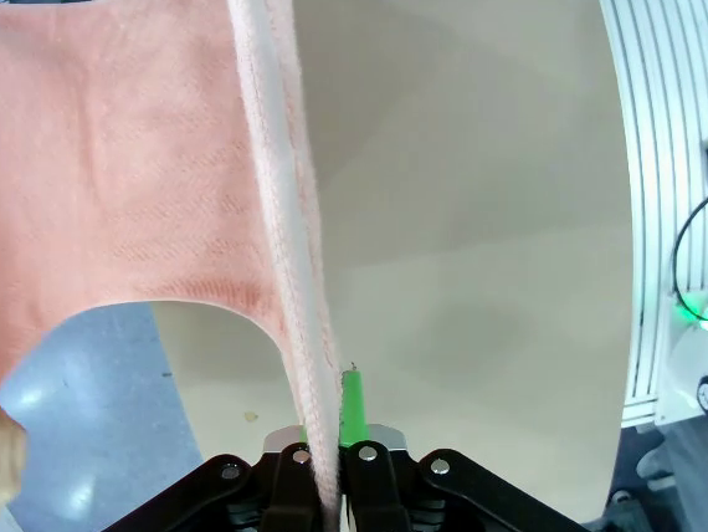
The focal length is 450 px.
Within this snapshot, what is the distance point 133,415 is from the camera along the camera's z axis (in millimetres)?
1707

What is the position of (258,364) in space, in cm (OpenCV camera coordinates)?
(-11.9, 12.4, 54.9)

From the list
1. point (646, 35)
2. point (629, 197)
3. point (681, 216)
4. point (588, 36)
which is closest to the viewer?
point (588, 36)

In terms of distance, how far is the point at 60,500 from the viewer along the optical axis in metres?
2.02

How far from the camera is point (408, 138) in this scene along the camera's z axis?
17.90 inches

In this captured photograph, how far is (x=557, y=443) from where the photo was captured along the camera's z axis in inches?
20.73

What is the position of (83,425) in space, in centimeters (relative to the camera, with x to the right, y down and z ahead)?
(-128.7, 75.8, 178.7)

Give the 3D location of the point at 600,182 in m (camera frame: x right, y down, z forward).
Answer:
(0.269, -0.093, 0.437)

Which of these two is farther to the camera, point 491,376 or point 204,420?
point 204,420

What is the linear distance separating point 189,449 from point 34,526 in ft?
6.30

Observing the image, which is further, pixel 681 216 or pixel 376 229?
pixel 681 216

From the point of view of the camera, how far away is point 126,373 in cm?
164.9

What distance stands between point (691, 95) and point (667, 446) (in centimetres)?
152.9

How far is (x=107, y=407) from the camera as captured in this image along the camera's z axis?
172.2 centimetres

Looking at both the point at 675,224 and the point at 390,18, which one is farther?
the point at 675,224

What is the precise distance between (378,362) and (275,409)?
0.15 meters

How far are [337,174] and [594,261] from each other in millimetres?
304

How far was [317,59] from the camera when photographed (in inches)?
17.46

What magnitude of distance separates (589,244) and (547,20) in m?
0.25

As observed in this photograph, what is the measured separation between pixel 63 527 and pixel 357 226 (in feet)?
9.83

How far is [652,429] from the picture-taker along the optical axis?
1.42 metres

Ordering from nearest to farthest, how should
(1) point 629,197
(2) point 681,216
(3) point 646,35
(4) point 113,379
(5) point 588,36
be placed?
(5) point 588,36
(1) point 629,197
(3) point 646,35
(2) point 681,216
(4) point 113,379

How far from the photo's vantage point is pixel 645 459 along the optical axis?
146.0 centimetres
